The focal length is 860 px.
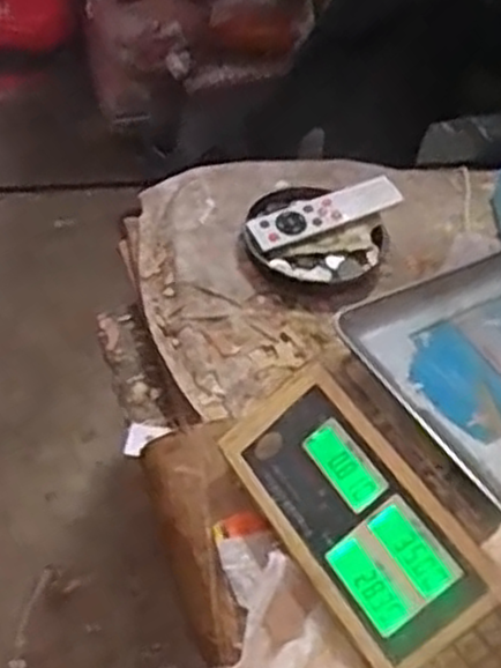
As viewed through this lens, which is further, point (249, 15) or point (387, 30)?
point (249, 15)

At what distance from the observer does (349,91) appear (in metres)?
1.227

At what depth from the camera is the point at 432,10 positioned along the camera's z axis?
1139 mm

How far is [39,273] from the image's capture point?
1444 millimetres

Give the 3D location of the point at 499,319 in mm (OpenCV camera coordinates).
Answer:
(176, -10, 634)

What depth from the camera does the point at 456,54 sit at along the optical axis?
116.0 cm

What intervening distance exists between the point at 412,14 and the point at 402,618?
0.863 meters

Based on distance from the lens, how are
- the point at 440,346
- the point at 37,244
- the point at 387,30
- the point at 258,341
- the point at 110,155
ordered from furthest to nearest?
the point at 110,155 > the point at 37,244 > the point at 387,30 > the point at 258,341 > the point at 440,346

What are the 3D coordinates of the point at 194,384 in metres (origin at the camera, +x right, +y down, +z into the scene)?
(-0.048, 0.043, 0.722)

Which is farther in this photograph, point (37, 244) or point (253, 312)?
point (37, 244)

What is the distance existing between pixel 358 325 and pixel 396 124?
707 mm

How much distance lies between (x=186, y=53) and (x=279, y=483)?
1054mm

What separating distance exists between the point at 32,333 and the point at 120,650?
0.535 metres

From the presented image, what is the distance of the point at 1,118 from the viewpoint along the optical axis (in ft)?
5.829

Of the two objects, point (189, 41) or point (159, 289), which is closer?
point (159, 289)

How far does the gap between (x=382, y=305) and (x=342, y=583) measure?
7.71 inches

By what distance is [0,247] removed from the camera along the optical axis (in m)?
1.479

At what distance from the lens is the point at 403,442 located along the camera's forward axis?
0.576 m

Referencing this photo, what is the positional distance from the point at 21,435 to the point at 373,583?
2.593 ft

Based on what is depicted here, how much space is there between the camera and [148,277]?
811mm

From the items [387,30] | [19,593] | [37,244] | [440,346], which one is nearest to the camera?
[440,346]

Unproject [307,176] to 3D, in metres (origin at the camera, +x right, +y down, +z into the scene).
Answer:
(0.058, -0.164, 0.910)

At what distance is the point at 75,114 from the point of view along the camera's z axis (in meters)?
1.721
